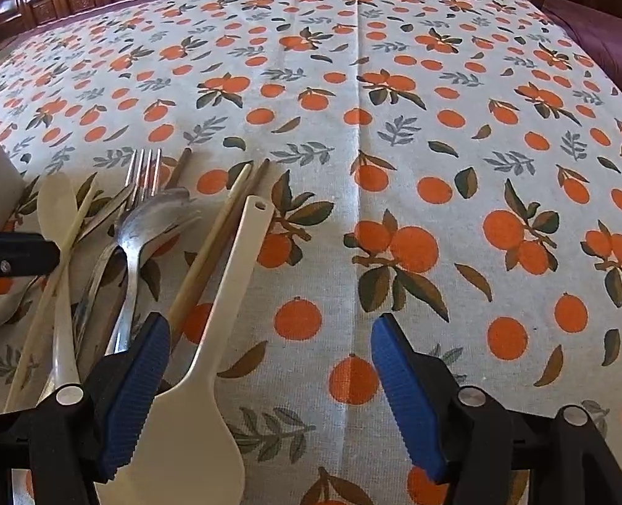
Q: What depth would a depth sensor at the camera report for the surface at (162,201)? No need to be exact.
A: That's 19cm.
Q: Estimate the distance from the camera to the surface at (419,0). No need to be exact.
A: I'd estimate 42cm.
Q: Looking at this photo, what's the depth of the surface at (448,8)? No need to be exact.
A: I'd estimate 40cm.
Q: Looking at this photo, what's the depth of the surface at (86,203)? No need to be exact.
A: About 21cm.
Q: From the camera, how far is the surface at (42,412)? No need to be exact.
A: About 6cm.
